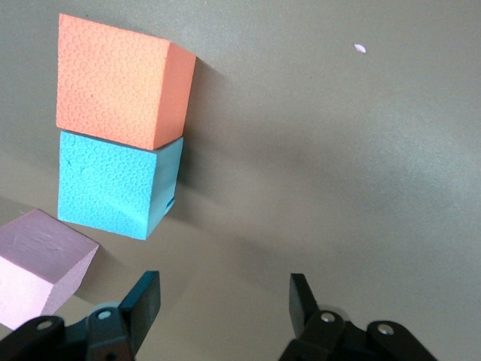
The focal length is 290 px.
The way the pink block seen at (46, 256) must go, vertically in the frame, to land at the light blue block seen at (117, 187) is up.
Moving the orange block seen at (125, 79) over to the pink block seen at (46, 256) requires a horizontal shift in the frame to the left.
Horizontally, the gripper falls on this side of the light blue block seen at (117, 187) in the photo: right
Vertical direction of the orange block seen at (125, 79) from the pink block seen at (46, 256) in the frame: up
